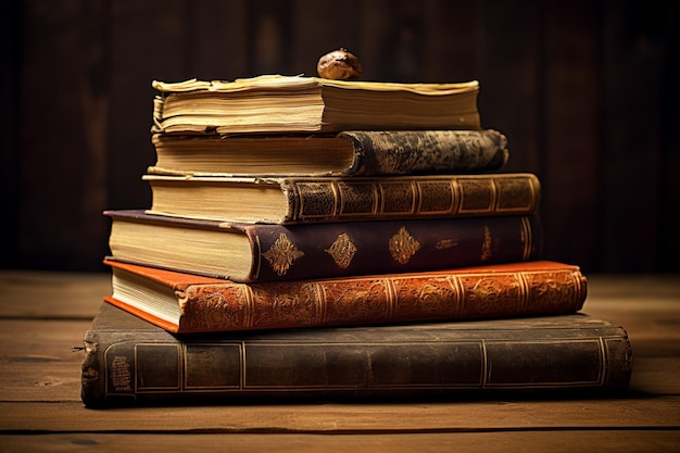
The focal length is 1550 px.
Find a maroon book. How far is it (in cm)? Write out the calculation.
Position in the image: (320, 247)
Edge pixels: (112, 247), (542, 240)
Apparent span = sqrt((542 - 112)^2 + (247 - 240)^2) = 430 px
Physical span ≈ 21.7 cm
Depth = focal length * physical span / apparent span = 1550 * 21.7 / 430 = 78.2 cm
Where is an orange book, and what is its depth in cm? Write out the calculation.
Position in the image: (345, 298)
Edge pixels: (108, 301), (583, 291)
Apparent span = sqrt((583 - 108)^2 + (301 - 291)^2) = 475 px
Physical span ≈ 23.6 cm
Depth = focal length * physical span / apparent span = 1550 * 23.6 / 475 = 77.0 cm
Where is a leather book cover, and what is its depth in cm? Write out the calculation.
Position in the image: (351, 360)
Edge pixels: (82, 368), (629, 355)
Apparent span = sqrt((629 - 82)^2 + (368 - 355)^2) = 547 px
Physical span ≈ 26.1 cm
Depth = focal length * physical span / apparent span = 1550 * 26.1 / 547 = 74.0 cm
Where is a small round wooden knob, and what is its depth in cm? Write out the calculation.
Position in the image: (339, 65)
Edge pixels: (316, 65), (362, 67)
Apparent span = sqrt((362 - 316)^2 + (67 - 65)^2) = 46 px
Physical span ≈ 2.4 cm
Depth = focal length * physical span / apparent span = 1550 * 2.4 / 46 = 80.9 cm
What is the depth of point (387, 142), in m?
0.775
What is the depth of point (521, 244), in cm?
84.1
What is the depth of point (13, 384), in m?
0.761
